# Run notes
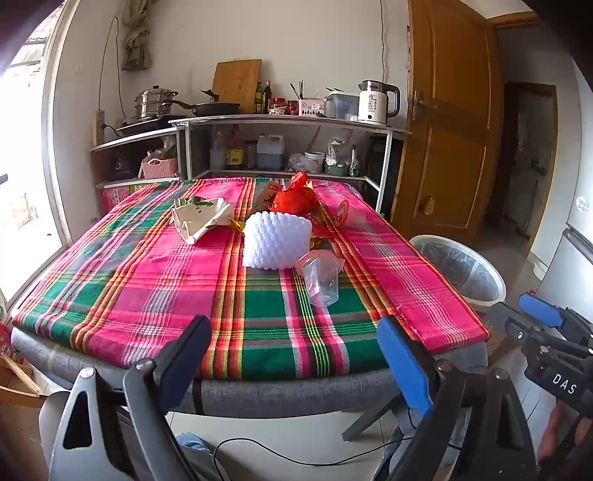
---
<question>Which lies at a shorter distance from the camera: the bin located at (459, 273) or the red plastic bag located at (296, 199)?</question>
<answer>the red plastic bag</answer>
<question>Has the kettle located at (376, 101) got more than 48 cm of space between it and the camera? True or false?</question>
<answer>true</answer>
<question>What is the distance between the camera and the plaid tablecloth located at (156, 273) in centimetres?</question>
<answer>22.9 cm</answer>
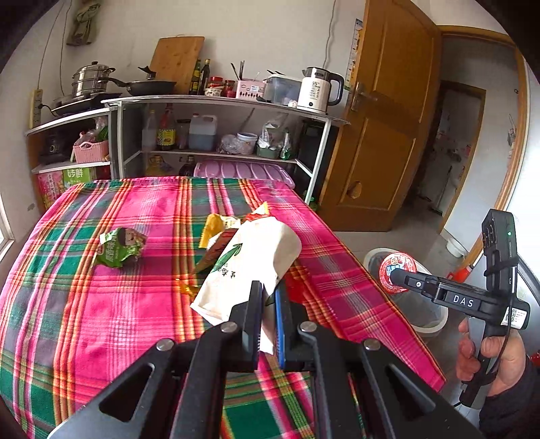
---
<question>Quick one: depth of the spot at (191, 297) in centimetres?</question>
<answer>20.9 cm</answer>
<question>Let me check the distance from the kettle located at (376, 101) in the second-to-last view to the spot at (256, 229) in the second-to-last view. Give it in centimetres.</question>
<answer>101.4 cm</answer>
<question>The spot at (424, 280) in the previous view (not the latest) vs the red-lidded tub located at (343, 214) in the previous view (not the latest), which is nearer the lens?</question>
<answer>the spot at (424, 280) in the previous view (not the latest)</answer>
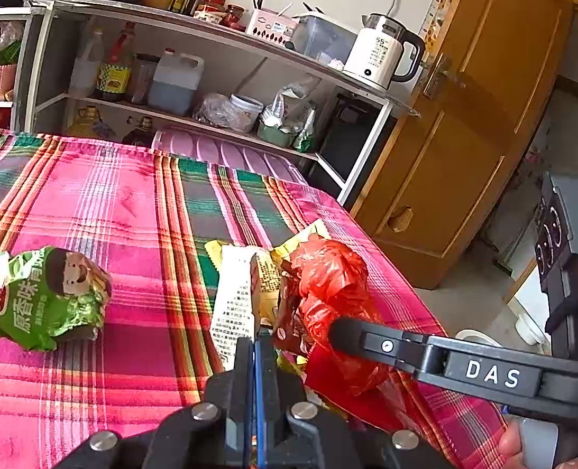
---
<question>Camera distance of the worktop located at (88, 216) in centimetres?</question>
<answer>22.3 cm</answer>
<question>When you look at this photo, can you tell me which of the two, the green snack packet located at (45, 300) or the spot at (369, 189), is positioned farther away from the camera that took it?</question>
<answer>the spot at (369, 189)</answer>
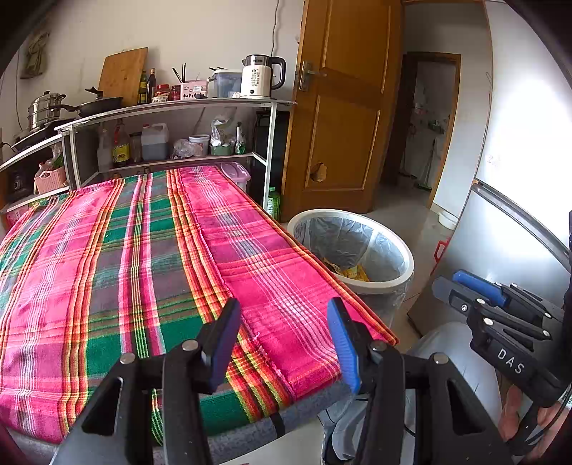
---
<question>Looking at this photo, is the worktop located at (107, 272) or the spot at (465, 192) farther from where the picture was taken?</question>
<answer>the spot at (465, 192)</answer>
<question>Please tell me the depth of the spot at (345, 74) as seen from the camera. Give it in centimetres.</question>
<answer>94.5 cm</answer>
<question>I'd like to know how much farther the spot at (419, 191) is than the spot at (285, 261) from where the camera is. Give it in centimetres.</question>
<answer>248.2 cm</answer>
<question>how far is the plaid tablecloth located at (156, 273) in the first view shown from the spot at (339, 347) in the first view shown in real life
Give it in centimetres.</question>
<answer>21.1 cm</answer>
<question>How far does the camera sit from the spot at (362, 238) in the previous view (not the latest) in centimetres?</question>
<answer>41.6 cm</answer>
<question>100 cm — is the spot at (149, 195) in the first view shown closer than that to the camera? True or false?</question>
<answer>true</answer>
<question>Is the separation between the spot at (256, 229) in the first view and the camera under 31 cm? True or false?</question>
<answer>true</answer>
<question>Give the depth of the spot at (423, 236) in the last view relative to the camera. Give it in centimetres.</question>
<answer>152.0 cm</answer>
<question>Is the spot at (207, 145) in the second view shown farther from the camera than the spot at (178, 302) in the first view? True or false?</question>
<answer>true</answer>
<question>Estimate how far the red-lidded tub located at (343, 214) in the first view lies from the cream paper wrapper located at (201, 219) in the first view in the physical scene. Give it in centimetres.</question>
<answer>21.7 cm</answer>
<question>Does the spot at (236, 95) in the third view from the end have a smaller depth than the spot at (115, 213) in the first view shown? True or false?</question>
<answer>false</answer>
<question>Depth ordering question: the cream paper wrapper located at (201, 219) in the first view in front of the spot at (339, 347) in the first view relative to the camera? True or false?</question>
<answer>false</answer>
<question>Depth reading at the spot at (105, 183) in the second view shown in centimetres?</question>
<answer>37.3 cm</answer>
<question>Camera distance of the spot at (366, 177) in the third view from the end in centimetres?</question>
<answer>119.6 cm</answer>
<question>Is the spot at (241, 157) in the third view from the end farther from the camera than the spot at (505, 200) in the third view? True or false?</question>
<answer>false</answer>
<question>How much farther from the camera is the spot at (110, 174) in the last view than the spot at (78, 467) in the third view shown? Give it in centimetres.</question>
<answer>93.8 cm</answer>
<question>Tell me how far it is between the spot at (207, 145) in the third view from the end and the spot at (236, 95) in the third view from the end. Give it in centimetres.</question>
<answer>35.0 cm</answer>
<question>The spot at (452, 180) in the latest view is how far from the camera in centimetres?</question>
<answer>177.6 cm</answer>
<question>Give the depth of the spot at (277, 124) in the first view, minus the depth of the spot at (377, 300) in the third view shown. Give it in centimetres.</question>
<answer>97.5 cm</answer>
